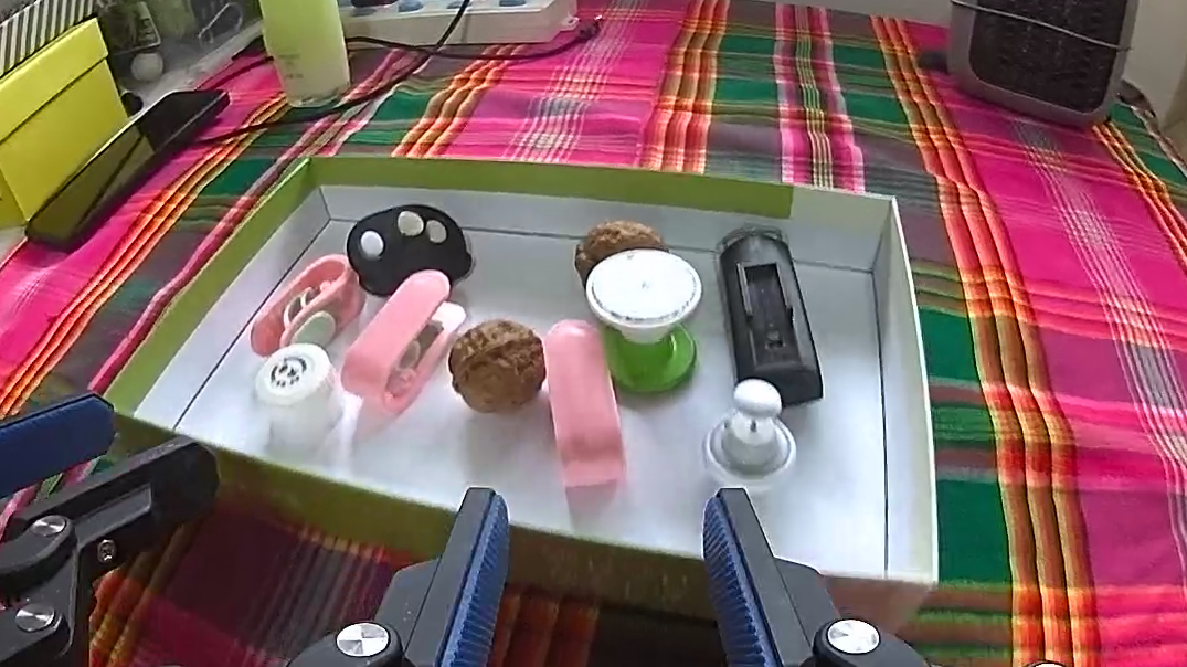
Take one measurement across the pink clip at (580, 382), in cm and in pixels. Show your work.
Physical size ≈ 4.9 cm
Opposite edges: (571, 320), (596, 485)
Size in the image = √((596 - 571)² + (485 - 320)²) = 167 px
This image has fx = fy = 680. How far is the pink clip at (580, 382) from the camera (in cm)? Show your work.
Distance = focal length × physical size / size in the image = 680 × 4.9 / 167 = 20.0 cm
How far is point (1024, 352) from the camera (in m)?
0.213
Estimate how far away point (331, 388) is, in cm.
20.4
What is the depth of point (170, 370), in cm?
20.4
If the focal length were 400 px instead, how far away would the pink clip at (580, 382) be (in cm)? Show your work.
Distance = focal length × physical size / size in the image = 400 × 4.9 / 167 = 11.7 cm
